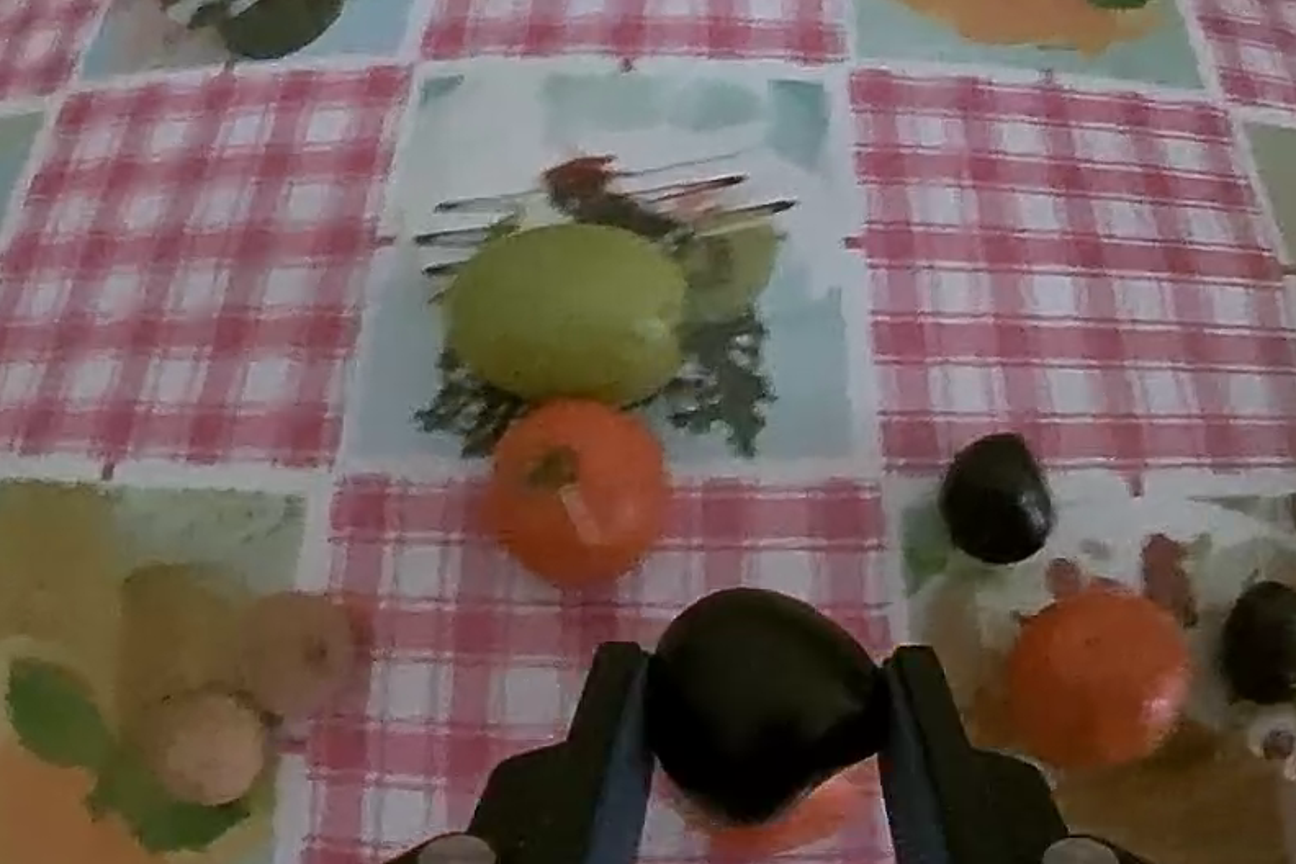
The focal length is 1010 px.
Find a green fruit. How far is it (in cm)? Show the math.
Pixel: (576, 306)
Edge pixels: (447, 304), (682, 319)
Apparent span = √((682 - 447)² + (319 - 304)²) = 235 px
Physical span ≈ 4.9 cm
Depth = focal length · physical span / apparent span = 1010 · 4.9 / 235 = 21.1 cm
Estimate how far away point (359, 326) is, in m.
0.230
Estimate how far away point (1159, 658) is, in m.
0.179
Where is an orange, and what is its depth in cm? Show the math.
Pixel: (576, 491)
Edge pixels: (558, 584), (596, 402)
Apparent span = √((596 - 558)² + (584 - 402)²) = 186 px
Physical span ≈ 3.6 cm
Depth = focal length · physical span / apparent span = 1010 · 3.6 / 186 = 19.5 cm
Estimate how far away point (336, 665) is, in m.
0.184
